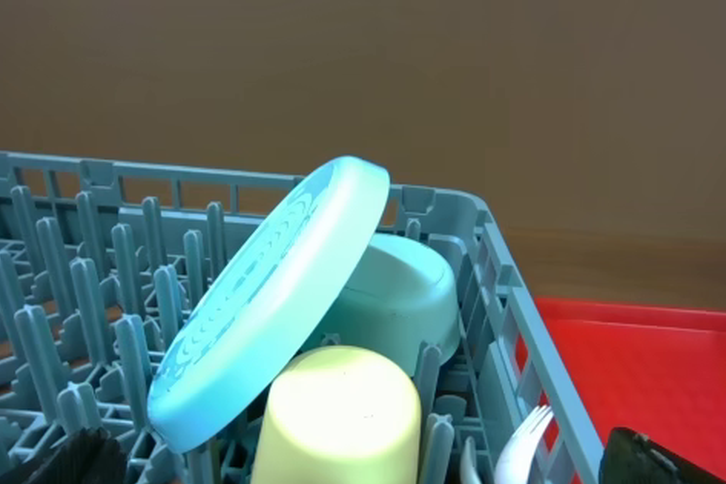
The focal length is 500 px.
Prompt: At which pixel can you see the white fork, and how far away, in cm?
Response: (528,446), 23 centimeters

